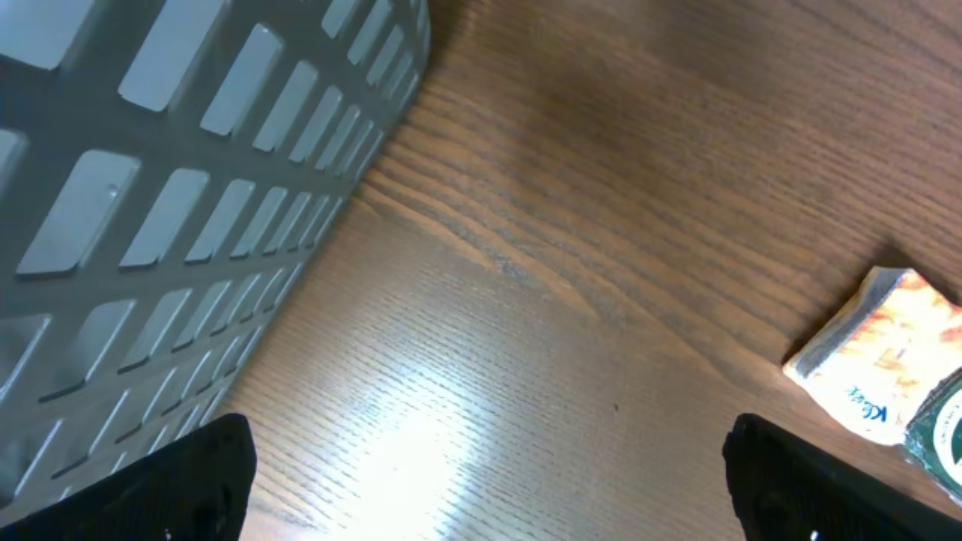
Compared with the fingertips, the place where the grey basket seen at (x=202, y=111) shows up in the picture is higher.
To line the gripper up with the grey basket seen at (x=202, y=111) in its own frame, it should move 5.9 centimetres left and 5.7 centimetres up.
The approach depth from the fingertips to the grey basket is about 3.6 centimetres.
